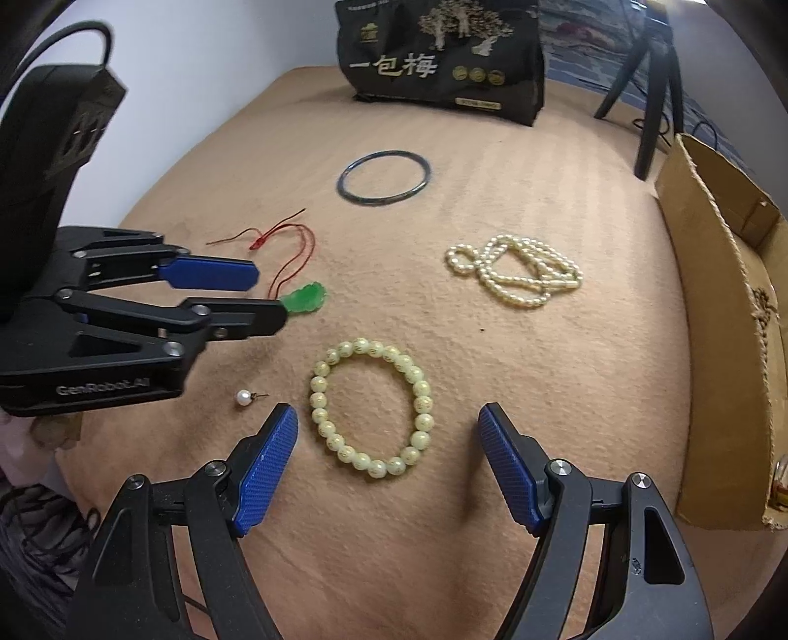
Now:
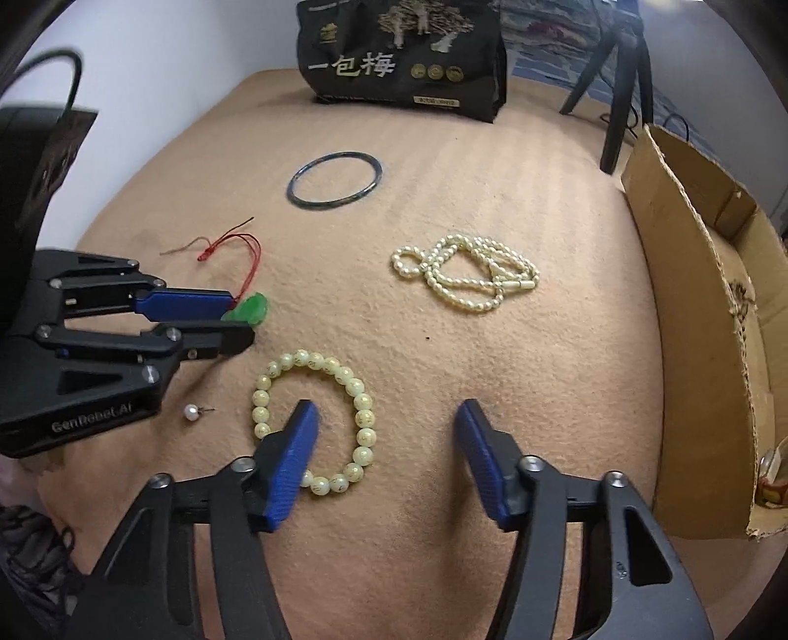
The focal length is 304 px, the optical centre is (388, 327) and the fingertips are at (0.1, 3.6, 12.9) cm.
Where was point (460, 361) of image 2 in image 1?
[512, 351]
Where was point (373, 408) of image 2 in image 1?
[430, 394]
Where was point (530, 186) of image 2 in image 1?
[570, 190]
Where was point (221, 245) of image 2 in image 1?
[273, 236]
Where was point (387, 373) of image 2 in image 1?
[444, 362]
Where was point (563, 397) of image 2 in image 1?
[603, 390]
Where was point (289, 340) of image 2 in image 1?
[347, 329]
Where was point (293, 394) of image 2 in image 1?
[352, 380]
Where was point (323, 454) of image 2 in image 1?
[380, 438]
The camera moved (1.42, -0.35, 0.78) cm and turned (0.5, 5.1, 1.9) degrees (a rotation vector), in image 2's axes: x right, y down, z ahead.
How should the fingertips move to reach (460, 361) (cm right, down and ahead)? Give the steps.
Match in image 1: (512, 351)
Lens distortion: too large to triangulate
Depth ≈ 12.8 cm
Right of the camera = (x − centre x) × depth / focal length = (460 − 388) × 12.8 / 304 = 3.0 cm
Down from the camera = (y − centre y) × depth / focal length = (361 − 327) × 12.8 / 304 = 1.4 cm
From the fingertips = (right, down, depth) − fingertips = (3.0, 1.4, 12.8) − (0.1, 3.6, 12.9) = (2.9, -2.2, -0.1) cm
Is that point where the fingertips would close? no
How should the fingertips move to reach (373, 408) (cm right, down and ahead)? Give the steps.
Match in image 1: (430, 394)
Lens distortion: small
Corrected for the turn = (430, 394) rotated by (-0.5, -5.1, -1.9) degrees = (405, 395)
Shift in x = 405 − 373 = 32 px
Pixels from centre = 405 − 388 = 17 px
Depth = (focal length × move right − pixels from centre × move ahead) / shift = (304 × 1.42 − 17 × 0.78) / 32 = (431.68 − 13.26) / 32 = 418.42 / 32 = 13.1 cm
Right of the camera = (x − centre x) × depth / focal length = (373 − 388) × 13.1 / 304 = -0.6 cm
Down from the camera = (y − centre y) × depth / focal length = (408 − 327) × 13.1 / 304 = 3.5 cm
From the fingertips = (right, down, depth) − fingertips = (-0.6, 3.5, 13.1) − (0.1, 3.6, 12.9) = (-0.7, -0.1, 0.2) cm
Is that point where the fingertips would close? yes
